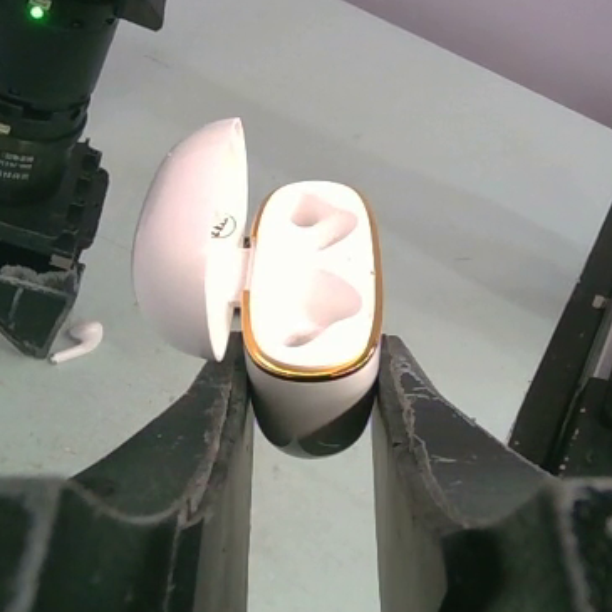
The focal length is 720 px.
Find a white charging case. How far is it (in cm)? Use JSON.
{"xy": [295, 277], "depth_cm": 12.0}
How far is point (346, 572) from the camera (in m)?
0.344
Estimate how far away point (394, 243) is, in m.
0.518
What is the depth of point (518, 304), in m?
0.504
